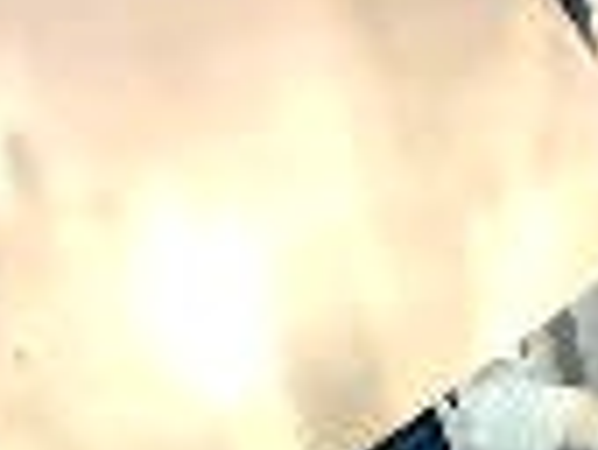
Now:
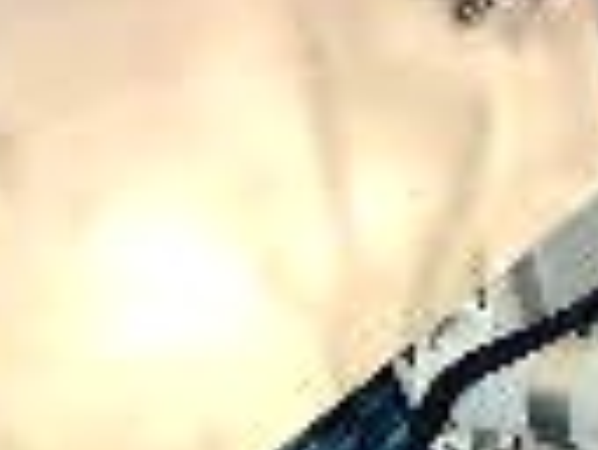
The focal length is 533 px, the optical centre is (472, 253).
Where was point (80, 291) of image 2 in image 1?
[149, 318]
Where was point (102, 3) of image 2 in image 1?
[185, 48]
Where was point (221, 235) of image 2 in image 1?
[284, 274]
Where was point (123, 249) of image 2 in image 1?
[192, 282]
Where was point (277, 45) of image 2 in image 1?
[347, 97]
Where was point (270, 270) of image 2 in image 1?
[326, 310]
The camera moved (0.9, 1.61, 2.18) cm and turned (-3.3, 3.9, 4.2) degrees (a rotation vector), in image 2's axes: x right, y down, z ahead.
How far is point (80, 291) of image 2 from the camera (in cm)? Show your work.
In image 1: (149, 318)
Lens distortion: too large to triangulate
Estimated depth ≈ 25.5 cm
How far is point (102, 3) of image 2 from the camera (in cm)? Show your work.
In image 1: (185, 48)
Lens distortion: too large to triangulate
Estimated depth ≈ 25.5 cm
